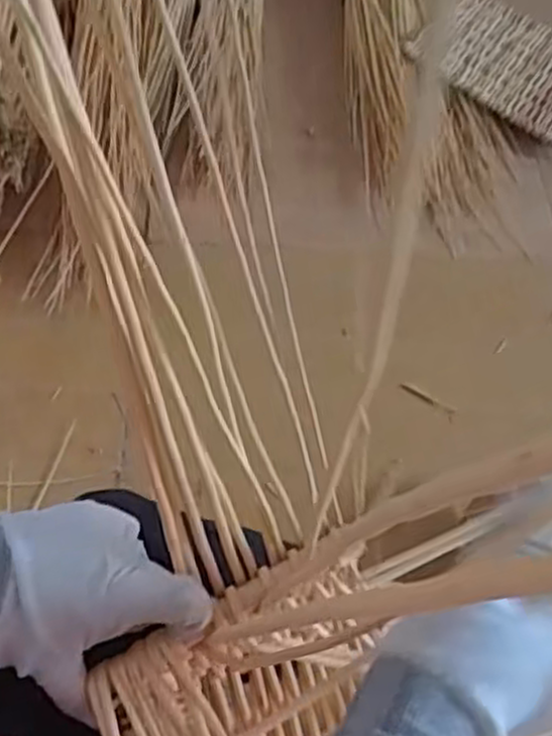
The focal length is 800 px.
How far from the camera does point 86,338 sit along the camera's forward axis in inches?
38.41

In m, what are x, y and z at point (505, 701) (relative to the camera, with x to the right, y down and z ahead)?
(0.088, 0.128, 0.321)

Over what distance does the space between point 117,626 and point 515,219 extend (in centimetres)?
93.3

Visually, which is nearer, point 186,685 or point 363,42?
point 186,685

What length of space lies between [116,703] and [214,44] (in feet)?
3.414

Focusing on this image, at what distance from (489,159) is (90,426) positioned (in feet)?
2.383

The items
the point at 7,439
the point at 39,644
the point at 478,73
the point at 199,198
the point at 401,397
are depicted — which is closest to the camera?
the point at 39,644

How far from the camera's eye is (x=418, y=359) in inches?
40.63

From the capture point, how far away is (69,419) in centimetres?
92.4

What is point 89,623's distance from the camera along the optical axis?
42.4 centimetres

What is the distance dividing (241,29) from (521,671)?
1196 millimetres

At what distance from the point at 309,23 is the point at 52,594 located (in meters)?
1.181

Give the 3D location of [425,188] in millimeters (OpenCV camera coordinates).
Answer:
(218, -265, 1178)

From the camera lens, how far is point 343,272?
1.096m

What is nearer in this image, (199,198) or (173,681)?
(173,681)

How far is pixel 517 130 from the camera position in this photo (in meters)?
1.244

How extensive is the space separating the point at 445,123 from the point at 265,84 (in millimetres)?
296

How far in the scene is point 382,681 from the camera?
321 mm

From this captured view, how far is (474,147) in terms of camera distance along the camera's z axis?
1221mm

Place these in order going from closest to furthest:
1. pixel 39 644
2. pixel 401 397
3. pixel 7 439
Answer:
pixel 39 644 → pixel 7 439 → pixel 401 397

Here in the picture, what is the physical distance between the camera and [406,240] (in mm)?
1138

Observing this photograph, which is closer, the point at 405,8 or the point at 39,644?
the point at 39,644

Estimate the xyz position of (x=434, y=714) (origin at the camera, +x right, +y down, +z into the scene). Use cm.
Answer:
(5.9, 13.0, 31.0)
